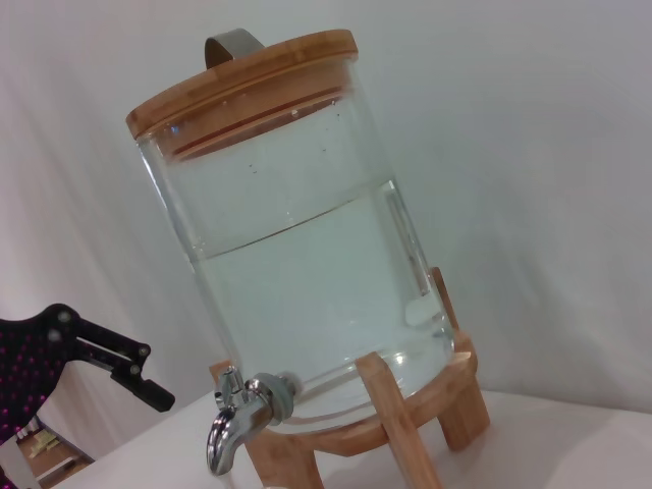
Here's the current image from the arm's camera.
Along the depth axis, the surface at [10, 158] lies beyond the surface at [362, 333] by 107 centimeters.
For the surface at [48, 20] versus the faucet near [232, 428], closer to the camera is the faucet near [232, 428].
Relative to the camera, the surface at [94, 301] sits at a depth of 136 centimeters.
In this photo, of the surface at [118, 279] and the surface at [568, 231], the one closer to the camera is the surface at [568, 231].
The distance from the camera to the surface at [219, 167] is 37 centimeters.
